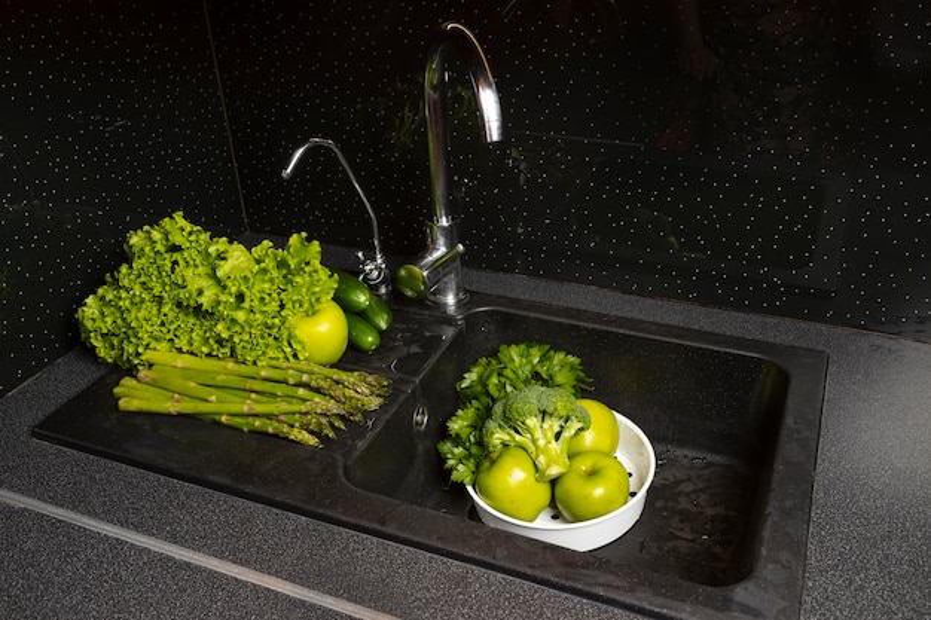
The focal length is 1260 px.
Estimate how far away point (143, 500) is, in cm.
110.4
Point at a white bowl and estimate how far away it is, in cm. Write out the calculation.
Location: (589, 528)
Edge pixels: (491, 527), (655, 467)
Size in pixels = √((655 - 491)² + (527 - 467)²) = 175 px
Physical size ≈ 16.1 cm
Distance from the camera = focal length · physical size / size in pixels = 1260 · 16.1 / 175 = 115.9 cm
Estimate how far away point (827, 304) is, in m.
1.300
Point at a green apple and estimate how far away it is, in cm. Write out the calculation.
Location: (513, 483)
Edge pixels: (485, 460), (542, 510)
Size in pixels = √((542 - 485)² + (510 - 460)²) = 76 px
Physical size ≈ 6.9 cm
Distance from the camera = focal length · physical size / size in pixels = 1260 · 6.9 / 76 = 114.4 cm
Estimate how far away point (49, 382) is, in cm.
127.5
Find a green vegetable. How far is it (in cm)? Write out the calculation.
Location: (253, 396)
Edge pixels: (116, 387), (381, 402)
Size in pixels = √((381 - 116)² + (402 - 387)²) = 265 px
Physical size ≈ 25.1 cm
Distance from the camera = focal length · physical size / size in pixels = 1260 · 25.1 / 265 = 119.3 cm
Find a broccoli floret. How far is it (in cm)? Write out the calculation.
Location: (537, 427)
Edge pixels: (487, 420), (586, 428)
Size in pixels = √((586 - 487)² + (428 - 420)²) = 99 px
Physical size ≈ 9.3 cm
Distance from the camera = focal length · physical size / size in pixels = 1260 · 9.3 / 99 = 118.4 cm
